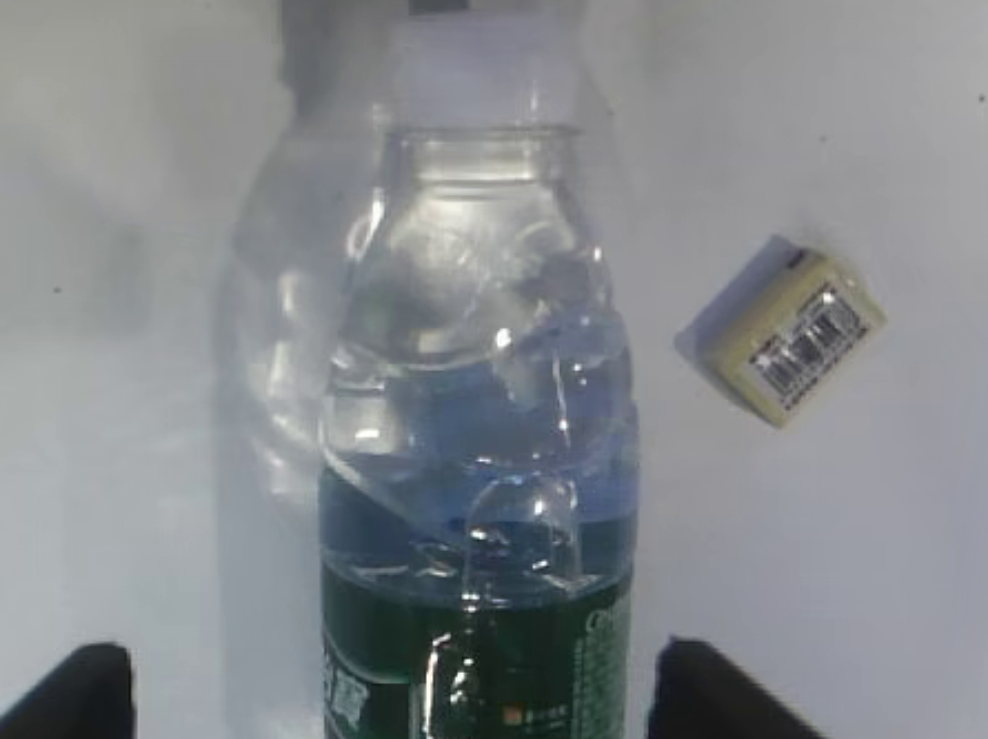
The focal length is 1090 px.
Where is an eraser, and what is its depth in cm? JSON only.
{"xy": [784, 331], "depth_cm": 22.6}
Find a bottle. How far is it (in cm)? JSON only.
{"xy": [474, 606], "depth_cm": 18.5}
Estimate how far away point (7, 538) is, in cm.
22.8
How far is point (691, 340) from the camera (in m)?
0.236
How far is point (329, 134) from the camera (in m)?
0.213
